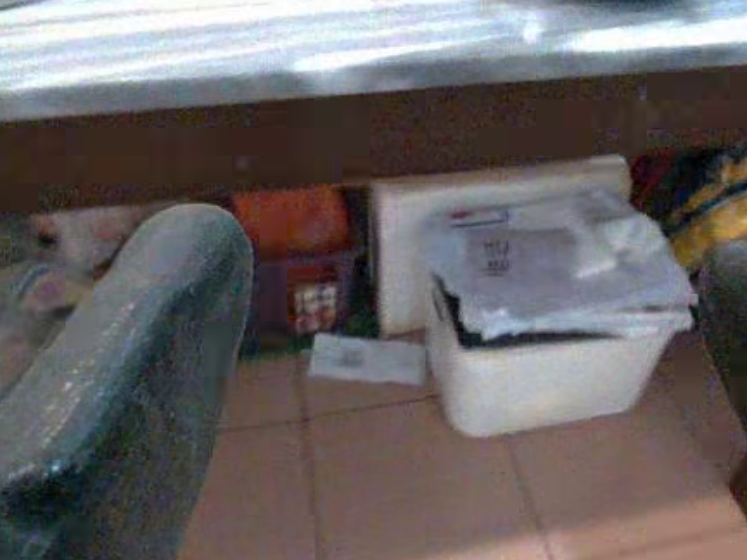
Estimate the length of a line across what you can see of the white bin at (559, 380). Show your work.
True size ≈ 29.8 cm
Opposite edges: (429, 354), (639, 397)
Size in pixels = sqrt((639 - 429)^2 + (397 - 354)^2) = 214 px
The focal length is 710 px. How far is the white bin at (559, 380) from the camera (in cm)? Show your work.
Depth = focal length * true size / size in pixels = 710 * 29.8 / 214 = 98.9 cm
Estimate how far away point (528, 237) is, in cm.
91.6
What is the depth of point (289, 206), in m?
0.95
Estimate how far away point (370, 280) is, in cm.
107.0
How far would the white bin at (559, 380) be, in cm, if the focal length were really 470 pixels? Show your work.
Depth = focal length * true size / size in pixels = 470 * 29.8 / 214 = 65.4 cm
